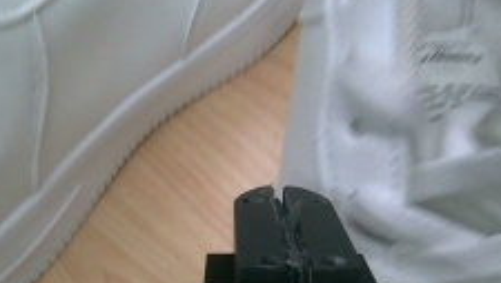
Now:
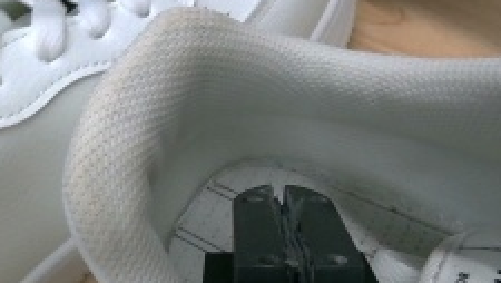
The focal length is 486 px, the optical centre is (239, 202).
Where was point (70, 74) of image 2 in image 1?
out of view
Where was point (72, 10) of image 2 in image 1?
out of view
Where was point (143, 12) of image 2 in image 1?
out of view
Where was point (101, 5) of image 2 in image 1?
out of view
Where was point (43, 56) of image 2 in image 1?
out of view
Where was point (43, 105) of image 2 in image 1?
out of view
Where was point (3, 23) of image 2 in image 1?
out of view
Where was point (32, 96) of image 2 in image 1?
out of view
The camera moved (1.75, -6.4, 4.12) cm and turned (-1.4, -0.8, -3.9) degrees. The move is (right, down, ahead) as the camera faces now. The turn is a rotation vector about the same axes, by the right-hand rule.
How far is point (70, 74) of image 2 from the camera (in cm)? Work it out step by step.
Same point in image 1: out of view, so can't triangulate
Depth ≈ 12.9 cm
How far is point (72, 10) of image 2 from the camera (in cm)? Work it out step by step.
Same point in image 1: out of view, so can't triangulate
Depth ≈ 14.2 cm
